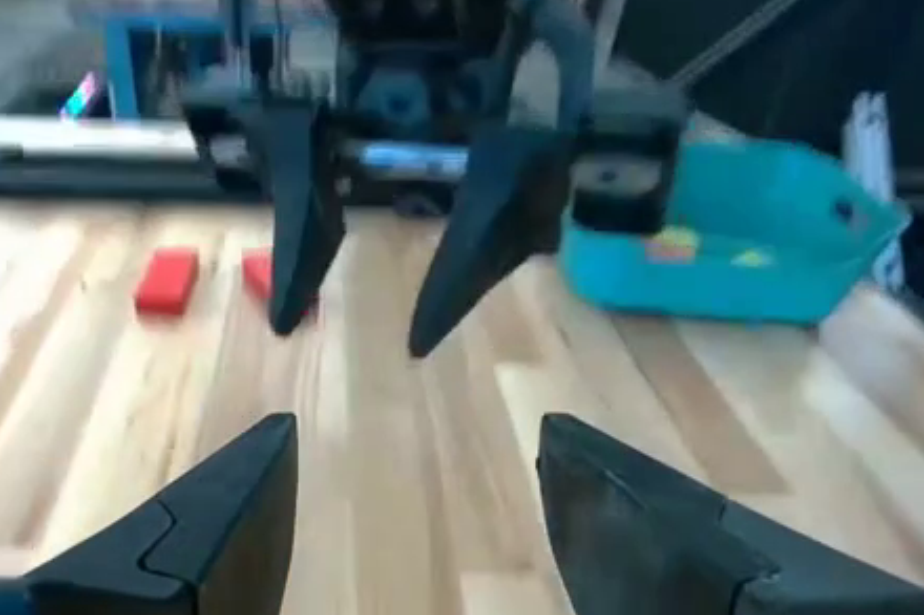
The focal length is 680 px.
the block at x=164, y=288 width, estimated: 3.4 centimetres
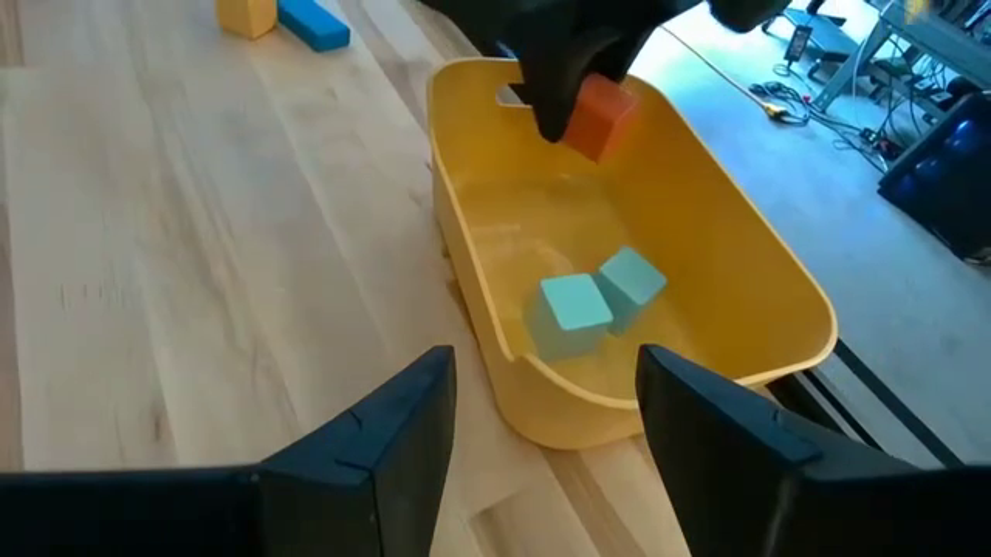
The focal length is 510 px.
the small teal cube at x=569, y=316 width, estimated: 4.0 centimetres
